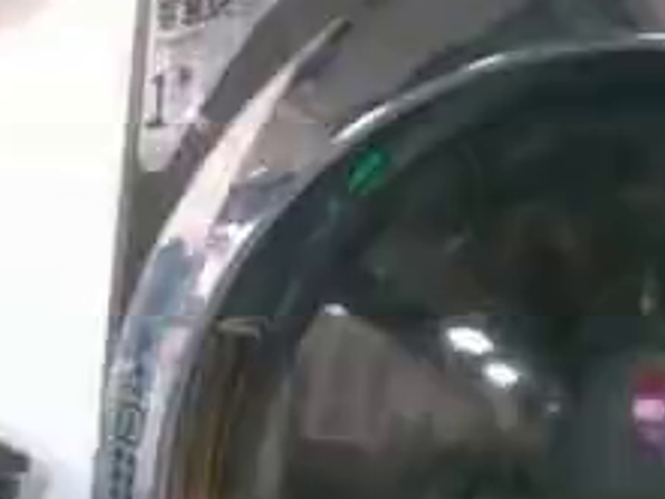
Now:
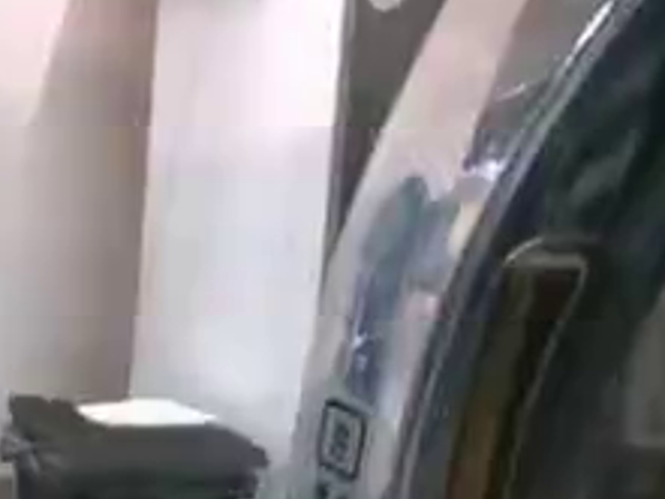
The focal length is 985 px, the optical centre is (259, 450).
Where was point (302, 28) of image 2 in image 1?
[55, 79]
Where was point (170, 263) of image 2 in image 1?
out of view
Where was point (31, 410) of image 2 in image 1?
out of view
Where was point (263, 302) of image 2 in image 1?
[20, 320]
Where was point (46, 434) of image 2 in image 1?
out of view
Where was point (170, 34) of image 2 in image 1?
out of view
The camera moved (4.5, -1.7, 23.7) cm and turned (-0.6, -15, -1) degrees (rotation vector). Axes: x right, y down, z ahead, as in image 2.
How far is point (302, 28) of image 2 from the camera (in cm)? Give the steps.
In image 1: (55, 79)
Lens distortion: small
Corrected for the turn = (55, 79) rotated by (0.6, 15, 1) degrees = (322, 73)
Parallax in y = 73 − 28 = 45 px
Pixels from centre = 73 − 450 = -377 px
Depth = (focal length × move down − pixels from centre × move ahead) / parallax = (985 × (-1.7) − (-377) × 23.7) / 45 = (-1674.5 − (-8934.9)) / 45 = 7260.4 / 45 = 161.3 cm
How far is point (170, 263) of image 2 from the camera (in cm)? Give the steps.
In image 1: out of view, so can't triangulate
Depth ≈ 199.6 cm
